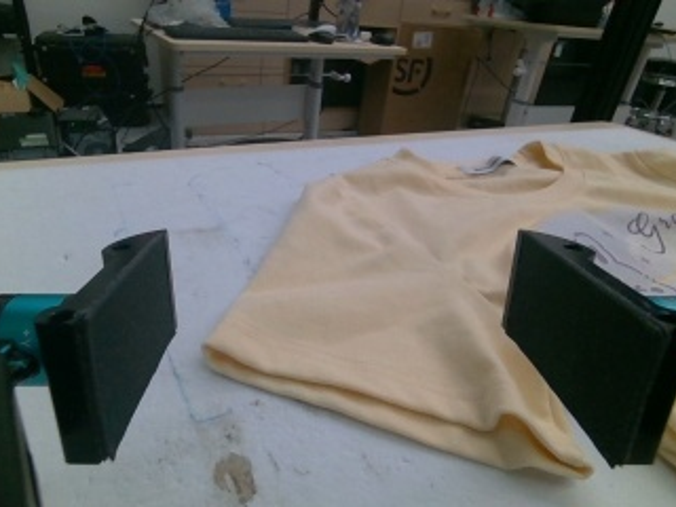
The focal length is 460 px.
The spot at pixel (34, 427) or the spot at pixel (406, 62), farther from camera?
Answer:
The spot at pixel (406, 62) is further.
Checking: how far is the spot at pixel (34, 427) from the spot at pixel (406, 62)?
Answer:
Looks like 263.3cm.
The spot at pixel (476, 121) or the spot at pixel (590, 461): which one is nearer the camera?
Answer:
The spot at pixel (590, 461) is closer.
Can you tell me which is farther away, the spot at pixel (453, 328) or the spot at pixel (30, 172)?
Answer:
That's the spot at pixel (30, 172).
